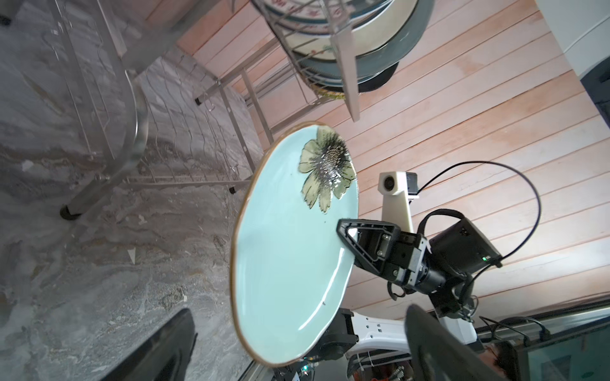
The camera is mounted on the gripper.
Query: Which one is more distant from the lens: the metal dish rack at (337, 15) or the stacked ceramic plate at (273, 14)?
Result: The stacked ceramic plate.
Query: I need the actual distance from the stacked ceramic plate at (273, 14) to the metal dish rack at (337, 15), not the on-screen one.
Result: 76 mm.
